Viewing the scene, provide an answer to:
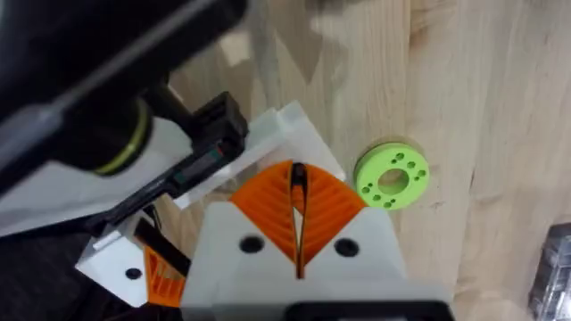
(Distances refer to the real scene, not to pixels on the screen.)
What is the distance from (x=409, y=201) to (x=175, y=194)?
0.317 meters

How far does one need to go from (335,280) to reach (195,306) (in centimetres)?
5.2

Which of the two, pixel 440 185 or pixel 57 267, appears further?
pixel 57 267

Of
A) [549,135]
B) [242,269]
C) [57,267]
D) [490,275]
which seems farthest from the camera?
[57,267]

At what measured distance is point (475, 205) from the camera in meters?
0.442

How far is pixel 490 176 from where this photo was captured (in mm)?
420

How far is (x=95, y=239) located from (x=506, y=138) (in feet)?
1.433

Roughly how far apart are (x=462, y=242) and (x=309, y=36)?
365 millimetres

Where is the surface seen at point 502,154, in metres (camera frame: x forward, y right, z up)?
(0.406, 0.266, 0.002)

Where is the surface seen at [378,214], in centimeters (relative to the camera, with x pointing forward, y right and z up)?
(15.5, 4.3, -2.8)

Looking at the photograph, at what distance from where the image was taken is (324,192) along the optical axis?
172 mm

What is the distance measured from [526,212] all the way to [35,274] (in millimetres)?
2260

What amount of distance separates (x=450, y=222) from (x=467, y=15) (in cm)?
26.9

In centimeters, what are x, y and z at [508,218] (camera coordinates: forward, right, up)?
(45.5, 30.7, -8.7)

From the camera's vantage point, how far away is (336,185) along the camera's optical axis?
0.175 meters

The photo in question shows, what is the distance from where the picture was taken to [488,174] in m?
0.419

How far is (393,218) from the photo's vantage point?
444 mm

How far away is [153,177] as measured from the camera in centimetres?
16.5

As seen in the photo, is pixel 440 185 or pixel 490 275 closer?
pixel 440 185

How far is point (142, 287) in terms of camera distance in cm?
22.2

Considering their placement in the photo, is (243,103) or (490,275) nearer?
(243,103)

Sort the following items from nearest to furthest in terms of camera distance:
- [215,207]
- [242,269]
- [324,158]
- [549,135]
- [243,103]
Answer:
[242,269]
[215,207]
[324,158]
[243,103]
[549,135]

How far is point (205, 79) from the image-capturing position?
34.3 cm
